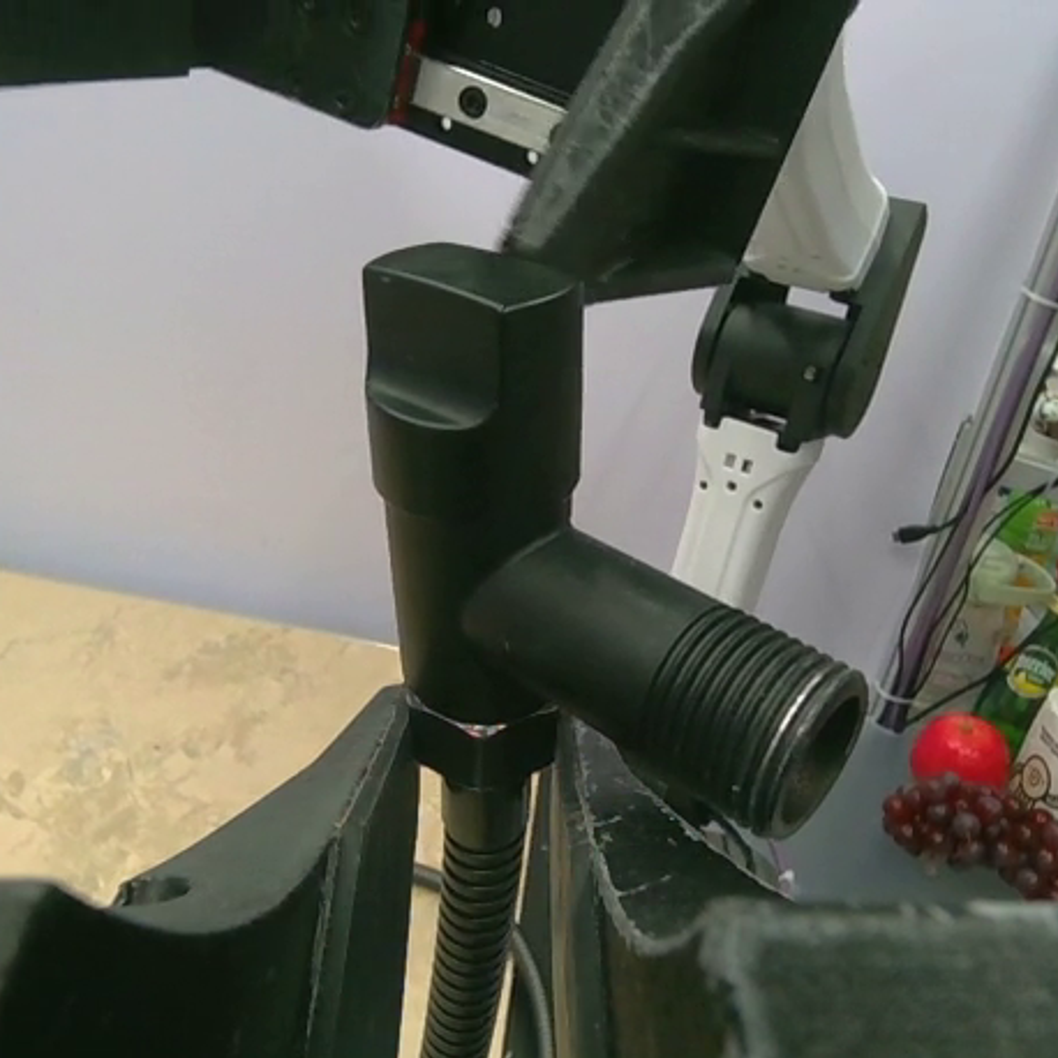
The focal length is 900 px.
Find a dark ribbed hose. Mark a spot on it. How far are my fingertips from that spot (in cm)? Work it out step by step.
Where the fingertips would meet: pixel (484, 710), depth ≈ 14.8 cm
Dark ribbed hose: pixel (486, 821), depth ≈ 13.2 cm
Forward = object depth - fingertip depth = 13.2 - 14.8 = -1.6 cm
Right of the fingertips ≈ 0.1 cm
Down from the fingertips ≈ 1.4 cm
Straight-line distance = √(forward² + right² + down²) = √((-1.6)² + 0.1² + 1.4²) = 2.1 cm
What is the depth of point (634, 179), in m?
0.12
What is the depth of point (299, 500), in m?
0.89
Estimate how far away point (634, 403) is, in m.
0.82
